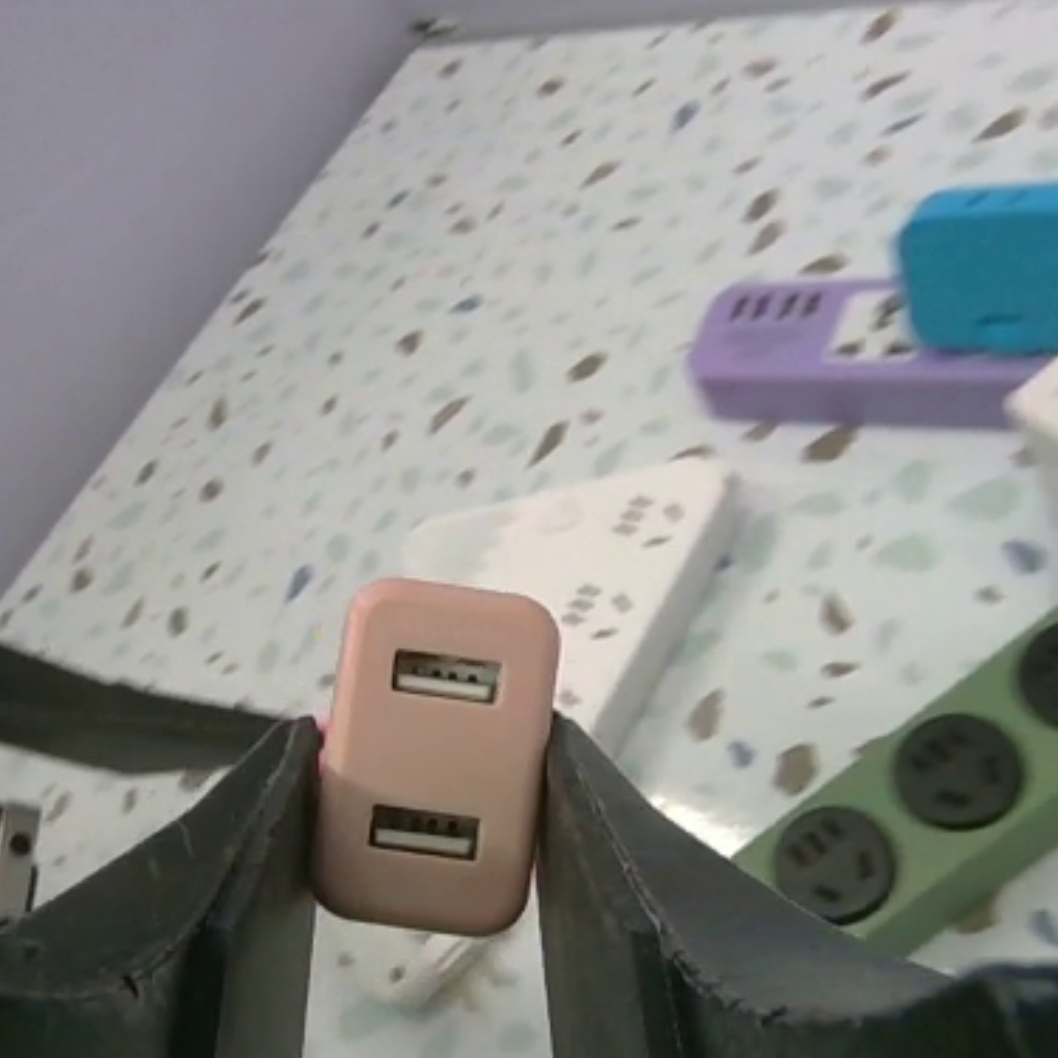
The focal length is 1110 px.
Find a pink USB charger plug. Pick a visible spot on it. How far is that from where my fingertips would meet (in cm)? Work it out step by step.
Where the fingertips would meet: pixel (426, 746), depth ~ 14.9 cm
Pink USB charger plug: pixel (430, 799), depth ~ 12.4 cm
Forward = object depth - fingertip depth = 12.4 - 14.9 = -2.5 cm
Right of the fingertips ~ 0.1 cm
Down from the fingertips ~ 0.3 cm
Distance = sqrt(forward**2 + right**2 + down**2) = sqrt((-2.5)**2 + 0.1**2 + 0.3**2) = 2.5 cm
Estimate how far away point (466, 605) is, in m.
0.13
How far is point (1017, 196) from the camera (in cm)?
33.8
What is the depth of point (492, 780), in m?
0.12
